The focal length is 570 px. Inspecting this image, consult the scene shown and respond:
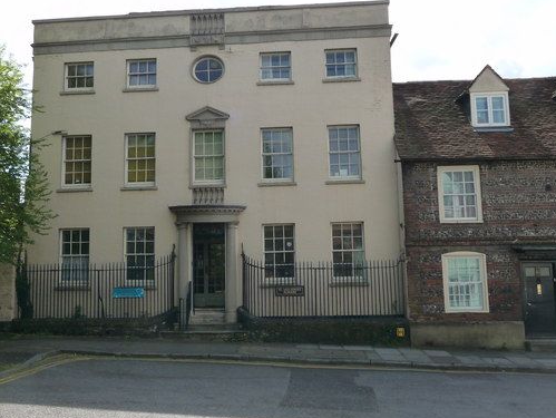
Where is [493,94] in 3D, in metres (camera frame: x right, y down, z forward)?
(7.09, -3.80, 18.99)

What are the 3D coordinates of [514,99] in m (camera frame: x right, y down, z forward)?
(8.24, -3.83, 20.13)

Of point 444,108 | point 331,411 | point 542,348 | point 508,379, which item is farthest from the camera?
point 444,108

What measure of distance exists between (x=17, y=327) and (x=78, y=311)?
1.81 meters

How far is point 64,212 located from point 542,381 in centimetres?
1458

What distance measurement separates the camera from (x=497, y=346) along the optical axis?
1671cm

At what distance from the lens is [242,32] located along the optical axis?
18949 millimetres

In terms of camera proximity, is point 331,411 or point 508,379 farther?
point 508,379

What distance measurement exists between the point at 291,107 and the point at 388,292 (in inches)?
265

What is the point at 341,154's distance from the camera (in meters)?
18.7

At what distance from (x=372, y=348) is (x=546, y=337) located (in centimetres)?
544

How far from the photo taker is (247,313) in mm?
16789

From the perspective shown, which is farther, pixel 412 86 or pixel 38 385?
pixel 412 86

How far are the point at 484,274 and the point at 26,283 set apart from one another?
14072 millimetres

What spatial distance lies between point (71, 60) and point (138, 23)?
105 inches

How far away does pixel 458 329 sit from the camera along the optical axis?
54.8ft

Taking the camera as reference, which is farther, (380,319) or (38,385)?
(380,319)

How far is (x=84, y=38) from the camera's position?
1918 centimetres

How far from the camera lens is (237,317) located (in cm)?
1761

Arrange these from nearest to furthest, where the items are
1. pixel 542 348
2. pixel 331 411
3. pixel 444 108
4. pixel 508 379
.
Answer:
pixel 331 411 < pixel 508 379 < pixel 542 348 < pixel 444 108

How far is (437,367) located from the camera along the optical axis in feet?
44.6

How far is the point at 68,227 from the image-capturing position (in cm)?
1852

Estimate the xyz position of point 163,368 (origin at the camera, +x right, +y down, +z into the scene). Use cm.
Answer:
(-250, 346, 1229)
